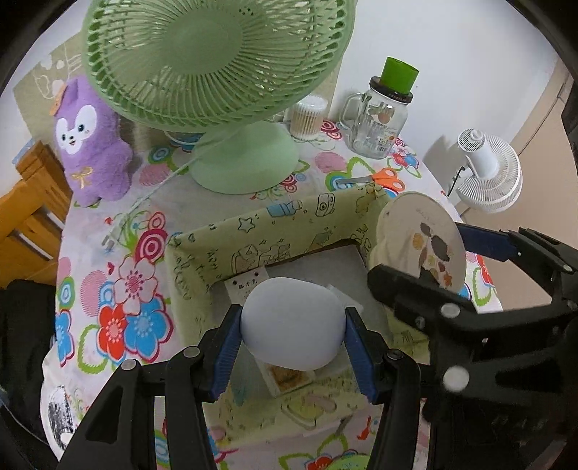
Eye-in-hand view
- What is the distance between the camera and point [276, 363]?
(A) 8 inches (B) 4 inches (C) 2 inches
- (B)
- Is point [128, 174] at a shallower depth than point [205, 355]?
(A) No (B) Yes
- (A)
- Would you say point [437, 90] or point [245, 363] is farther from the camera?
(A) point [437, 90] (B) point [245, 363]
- (A)
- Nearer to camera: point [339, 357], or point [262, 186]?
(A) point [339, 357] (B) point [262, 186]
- (A)
